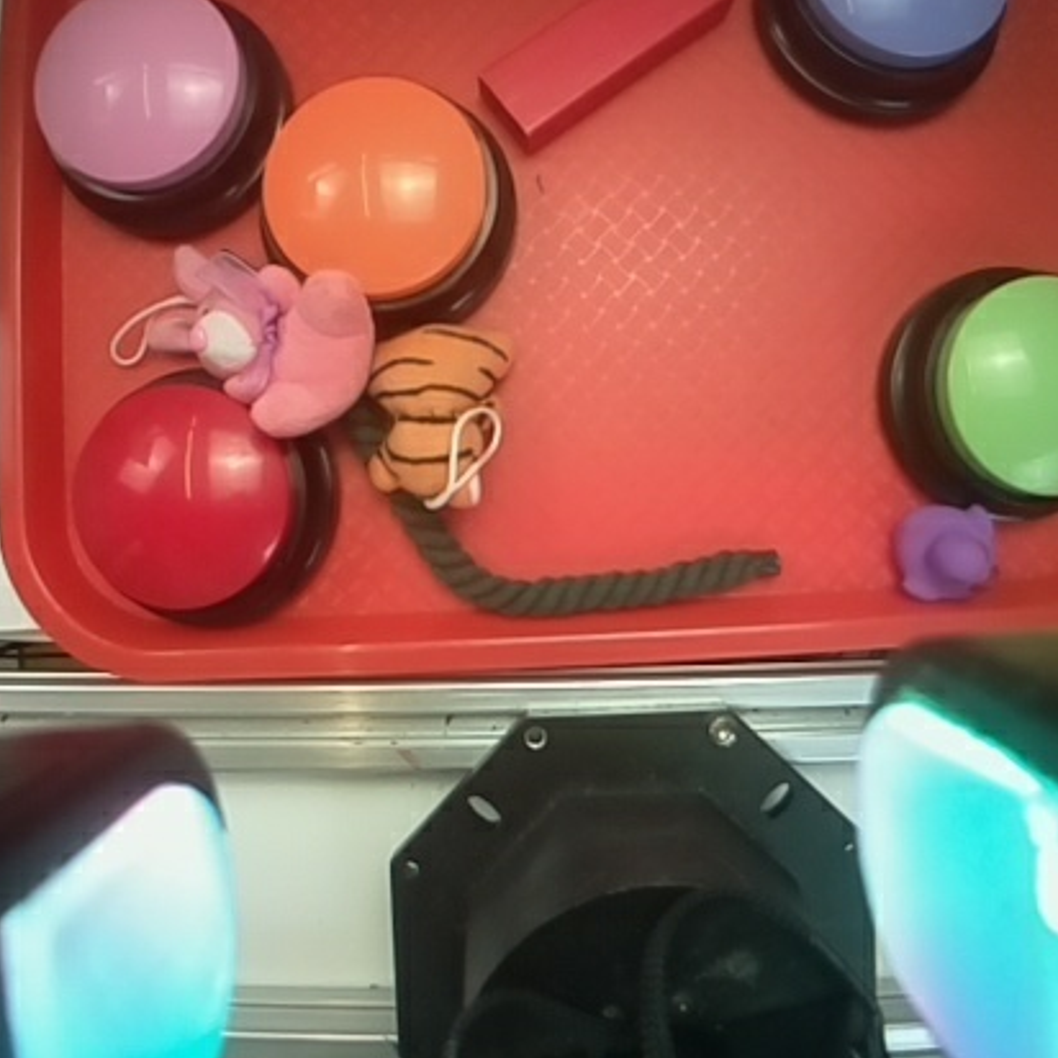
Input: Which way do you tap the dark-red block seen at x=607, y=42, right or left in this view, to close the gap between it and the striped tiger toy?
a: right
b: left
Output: b
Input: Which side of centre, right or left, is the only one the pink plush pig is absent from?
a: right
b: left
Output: a
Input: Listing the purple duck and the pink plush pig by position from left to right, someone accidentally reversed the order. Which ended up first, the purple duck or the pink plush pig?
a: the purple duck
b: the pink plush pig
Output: a
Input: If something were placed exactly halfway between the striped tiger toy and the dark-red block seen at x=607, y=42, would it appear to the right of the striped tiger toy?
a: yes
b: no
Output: a
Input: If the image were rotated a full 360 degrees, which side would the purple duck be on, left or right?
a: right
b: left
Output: a
